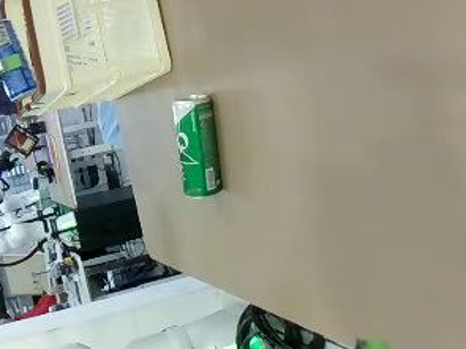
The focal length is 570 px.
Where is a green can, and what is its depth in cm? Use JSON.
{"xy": [195, 109], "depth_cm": 71.2}
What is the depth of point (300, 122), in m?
0.535
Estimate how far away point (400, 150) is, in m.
0.404
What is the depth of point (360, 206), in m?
0.467
